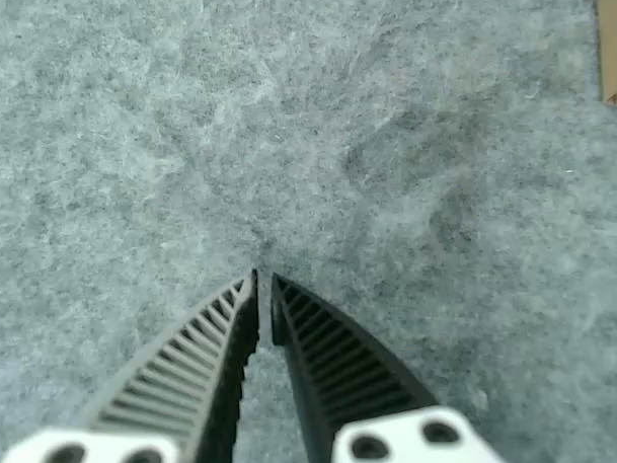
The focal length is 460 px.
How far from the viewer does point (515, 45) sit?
0.159m

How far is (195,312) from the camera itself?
112 millimetres

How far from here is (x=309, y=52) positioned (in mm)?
158

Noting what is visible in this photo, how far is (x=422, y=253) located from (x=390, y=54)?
7.0 cm

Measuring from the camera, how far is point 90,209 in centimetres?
14.8

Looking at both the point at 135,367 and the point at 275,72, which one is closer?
the point at 135,367

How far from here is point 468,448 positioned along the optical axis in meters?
0.070

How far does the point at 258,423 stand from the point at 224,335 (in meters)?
0.042

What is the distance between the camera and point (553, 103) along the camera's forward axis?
0.154 metres

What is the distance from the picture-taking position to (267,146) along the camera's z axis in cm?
15.1

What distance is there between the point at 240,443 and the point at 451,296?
0.076m

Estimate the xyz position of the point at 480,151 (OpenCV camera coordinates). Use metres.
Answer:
(0.056, -0.026, 0.151)

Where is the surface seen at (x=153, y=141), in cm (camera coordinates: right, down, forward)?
(-5.1, -3.0, 15.2)

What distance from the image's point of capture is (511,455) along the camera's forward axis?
13.0cm

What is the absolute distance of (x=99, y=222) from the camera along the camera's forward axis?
0.147 metres

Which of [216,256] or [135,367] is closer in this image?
[135,367]

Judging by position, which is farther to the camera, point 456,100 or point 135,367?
point 456,100

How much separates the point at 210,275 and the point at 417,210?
6.9 centimetres

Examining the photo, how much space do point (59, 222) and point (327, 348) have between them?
0.100 m

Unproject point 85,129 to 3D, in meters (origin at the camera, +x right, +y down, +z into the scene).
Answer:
(-0.074, -0.034, 0.154)
